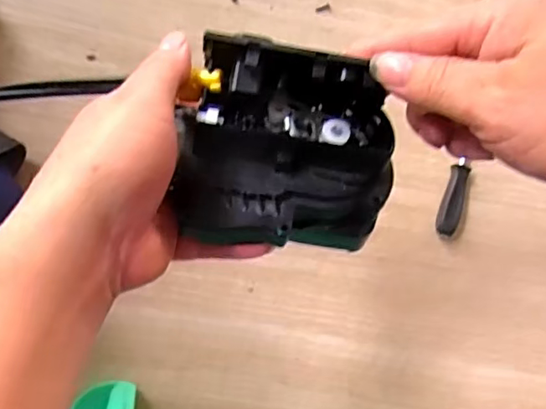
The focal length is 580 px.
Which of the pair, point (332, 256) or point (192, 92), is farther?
point (332, 256)

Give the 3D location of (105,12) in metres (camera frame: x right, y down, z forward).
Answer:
(-0.180, -0.205, 0.620)

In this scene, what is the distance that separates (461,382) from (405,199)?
0.688 ft

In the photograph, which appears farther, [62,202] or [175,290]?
[175,290]

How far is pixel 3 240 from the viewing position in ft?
0.716

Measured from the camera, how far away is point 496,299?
648 millimetres

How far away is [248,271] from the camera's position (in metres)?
0.614

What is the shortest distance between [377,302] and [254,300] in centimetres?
13.3

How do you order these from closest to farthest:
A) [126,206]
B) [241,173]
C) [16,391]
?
[16,391] → [126,206] → [241,173]

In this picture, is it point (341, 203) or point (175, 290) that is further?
point (175, 290)

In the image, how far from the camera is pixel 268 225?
285mm

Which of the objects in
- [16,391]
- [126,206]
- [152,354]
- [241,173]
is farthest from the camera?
[152,354]

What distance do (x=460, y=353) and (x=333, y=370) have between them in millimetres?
143

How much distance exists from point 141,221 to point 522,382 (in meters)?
0.554

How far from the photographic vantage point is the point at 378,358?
0.624m

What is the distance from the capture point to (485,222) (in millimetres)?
646

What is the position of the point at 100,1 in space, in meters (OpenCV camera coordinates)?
(-0.185, -0.217, 0.621)

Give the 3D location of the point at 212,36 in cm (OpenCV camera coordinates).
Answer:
(-2.8, -7.7, 26.5)

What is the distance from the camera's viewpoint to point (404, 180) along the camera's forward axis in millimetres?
634

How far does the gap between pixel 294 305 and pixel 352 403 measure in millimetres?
120

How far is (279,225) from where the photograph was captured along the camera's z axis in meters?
0.284

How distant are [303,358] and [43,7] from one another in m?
0.461

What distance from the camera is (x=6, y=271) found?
211mm
